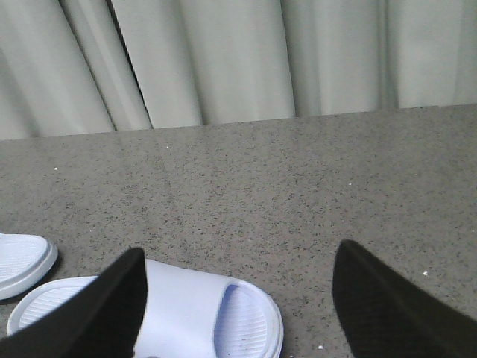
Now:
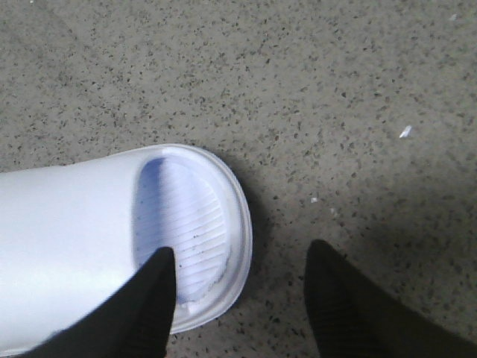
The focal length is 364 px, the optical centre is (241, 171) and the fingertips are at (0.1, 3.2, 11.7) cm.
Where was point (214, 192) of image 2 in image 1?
[264, 316]
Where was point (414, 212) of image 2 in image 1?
out of view
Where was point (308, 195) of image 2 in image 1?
[317, 343]
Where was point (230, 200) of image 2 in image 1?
[274, 322]
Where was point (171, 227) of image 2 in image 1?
[229, 330]
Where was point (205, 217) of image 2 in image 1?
[253, 329]
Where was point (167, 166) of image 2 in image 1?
[237, 292]
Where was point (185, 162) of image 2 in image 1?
[250, 293]
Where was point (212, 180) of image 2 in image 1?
[265, 307]
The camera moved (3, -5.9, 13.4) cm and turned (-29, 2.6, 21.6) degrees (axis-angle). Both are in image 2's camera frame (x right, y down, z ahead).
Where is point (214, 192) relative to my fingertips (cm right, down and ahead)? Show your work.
Match in image 1: (264, 316)
Lens distortion: small
With the camera's turn undone = (264, 316) rotated by (29, -2.6, -21.6) degrees = (262, 114)
Disparity in y = 114 - 192 = -78 px
Pixels from centre = 114 - 171 = -57 px
Depth = (focal length * move down - pixels from centre * move ahead) / disparity = (364 * (-5.9) - (-57) * 13.4) / (-78) = (-2147.6 - (-763.8)) / (-78) = -1383.8 / (-78) = 17.7 cm
Right of the camera = (x - centre x) * depth / focal length = (214 - 241) * 17.7 / 364 = -1.3 cm
Down from the camera = (y - centre y) * depth / focal length = (192 - 171) * 17.7 / 364 = 1.0 cm
Offset = (right, down, depth) - fingertips = (-1.3, 1.0, 17.7) - (0.1, 3.2, 11.7) = (-1.4, -2.2, 6.0) cm
Between the fingers? no
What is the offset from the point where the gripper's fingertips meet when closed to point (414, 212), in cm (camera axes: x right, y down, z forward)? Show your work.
Match in image 1: out of view, so can't triangulate
Estimated depth ~ 16.2 cm
Right of the camera = (x - centre x) * depth / focal length = (414 - 241) * 16.2 / 364 = 7.7 cm
Down from the camera = (y - centre y) * depth / focal length = (212 - 171) * 16.2 / 364 = 1.8 cm
Offset = (right, down, depth) - fingertips = (7.7, 1.8, 16.2) - (0.1, 3.2, 11.7) = (7.6, -1.4, 4.5) cm
Between the fingers? no
